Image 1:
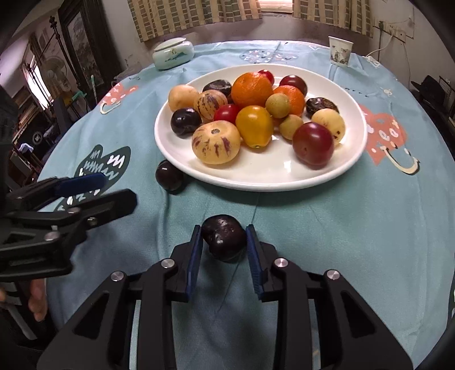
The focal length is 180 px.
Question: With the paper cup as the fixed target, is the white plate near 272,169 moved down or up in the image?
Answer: up

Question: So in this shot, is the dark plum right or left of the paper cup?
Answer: left

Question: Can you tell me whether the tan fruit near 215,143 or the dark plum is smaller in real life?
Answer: the dark plum

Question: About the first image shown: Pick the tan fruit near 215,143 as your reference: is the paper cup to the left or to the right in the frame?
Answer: right

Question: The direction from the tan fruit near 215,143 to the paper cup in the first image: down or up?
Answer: up

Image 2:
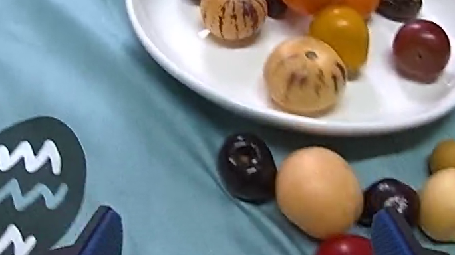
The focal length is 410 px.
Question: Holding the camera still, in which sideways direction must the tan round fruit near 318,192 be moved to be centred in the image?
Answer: left

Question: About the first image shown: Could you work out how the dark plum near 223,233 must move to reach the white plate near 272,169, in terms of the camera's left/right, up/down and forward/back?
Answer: right by 45 millimetres, up by 46 millimetres and forward by 49 millimetres

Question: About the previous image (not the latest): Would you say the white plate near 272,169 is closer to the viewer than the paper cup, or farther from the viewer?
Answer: closer

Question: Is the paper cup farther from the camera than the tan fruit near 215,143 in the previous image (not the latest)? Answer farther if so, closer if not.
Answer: farther

